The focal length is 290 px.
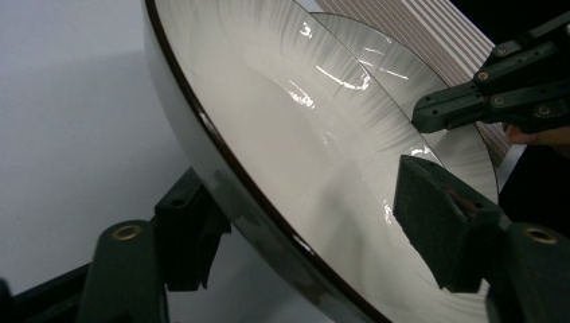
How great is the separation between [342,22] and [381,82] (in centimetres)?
5.3

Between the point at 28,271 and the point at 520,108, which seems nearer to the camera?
the point at 28,271

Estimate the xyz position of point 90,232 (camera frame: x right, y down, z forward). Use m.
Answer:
(-0.084, 0.030, 0.125)

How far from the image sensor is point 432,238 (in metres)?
0.080

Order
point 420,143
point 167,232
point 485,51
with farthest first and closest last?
point 485,51
point 420,143
point 167,232

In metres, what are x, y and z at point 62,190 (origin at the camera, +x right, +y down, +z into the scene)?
(-0.099, 0.013, 0.128)

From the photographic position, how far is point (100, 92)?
0.520 ft

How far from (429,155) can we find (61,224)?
0.206 meters

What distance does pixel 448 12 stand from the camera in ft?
1.396

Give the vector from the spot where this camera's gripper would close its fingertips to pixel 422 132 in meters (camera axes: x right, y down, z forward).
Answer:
(0.083, -0.027, 0.083)

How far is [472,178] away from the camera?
191 millimetres

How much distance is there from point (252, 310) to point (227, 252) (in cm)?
2.8

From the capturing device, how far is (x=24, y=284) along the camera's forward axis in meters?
0.108

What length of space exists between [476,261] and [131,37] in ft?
0.694

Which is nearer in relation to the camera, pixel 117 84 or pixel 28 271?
pixel 28 271

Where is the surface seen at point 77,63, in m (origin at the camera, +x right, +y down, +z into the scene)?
(-0.116, -0.054, 0.161)

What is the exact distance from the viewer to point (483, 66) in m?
0.187

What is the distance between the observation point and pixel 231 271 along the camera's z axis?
13.8 cm

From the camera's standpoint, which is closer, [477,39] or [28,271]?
[28,271]

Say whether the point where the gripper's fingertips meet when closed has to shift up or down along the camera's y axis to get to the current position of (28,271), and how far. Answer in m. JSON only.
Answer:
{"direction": "down", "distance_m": 0.034}

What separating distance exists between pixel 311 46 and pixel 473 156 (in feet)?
0.437

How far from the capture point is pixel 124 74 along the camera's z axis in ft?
0.556

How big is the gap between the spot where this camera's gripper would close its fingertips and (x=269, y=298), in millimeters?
65

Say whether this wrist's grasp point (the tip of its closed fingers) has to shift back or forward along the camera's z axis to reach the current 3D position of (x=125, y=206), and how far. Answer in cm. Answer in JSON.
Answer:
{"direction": "forward", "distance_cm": 2.2}

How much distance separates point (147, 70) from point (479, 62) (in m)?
0.406

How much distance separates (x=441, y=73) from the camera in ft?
1.087

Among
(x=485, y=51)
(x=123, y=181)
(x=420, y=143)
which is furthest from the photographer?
(x=485, y=51)
